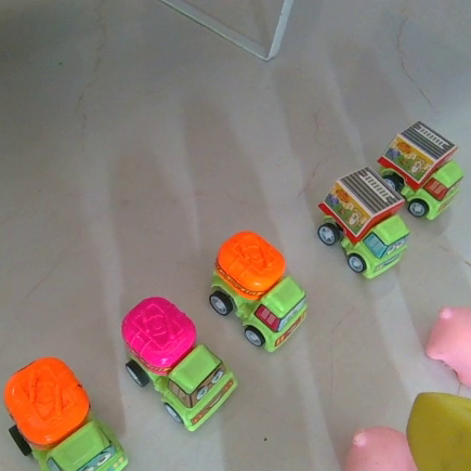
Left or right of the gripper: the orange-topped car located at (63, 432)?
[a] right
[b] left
[b] left
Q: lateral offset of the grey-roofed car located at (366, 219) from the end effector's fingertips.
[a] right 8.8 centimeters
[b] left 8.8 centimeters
[a] right 8.8 centimeters
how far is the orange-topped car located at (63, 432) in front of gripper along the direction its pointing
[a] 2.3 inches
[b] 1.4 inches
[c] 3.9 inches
[b] 1.4 inches
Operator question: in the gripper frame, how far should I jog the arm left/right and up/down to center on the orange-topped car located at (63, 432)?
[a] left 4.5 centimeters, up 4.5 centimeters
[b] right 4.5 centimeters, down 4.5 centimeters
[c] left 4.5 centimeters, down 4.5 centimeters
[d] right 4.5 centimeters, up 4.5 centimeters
[c] left 4.5 centimeters, down 4.5 centimeters
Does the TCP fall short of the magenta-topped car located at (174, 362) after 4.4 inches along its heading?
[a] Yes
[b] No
[b] No
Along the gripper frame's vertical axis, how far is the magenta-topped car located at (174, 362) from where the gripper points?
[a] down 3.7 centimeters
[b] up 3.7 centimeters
[a] down 3.7 centimeters
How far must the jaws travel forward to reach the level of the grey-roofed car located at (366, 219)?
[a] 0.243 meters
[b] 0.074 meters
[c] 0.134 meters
[c] 0.134 meters
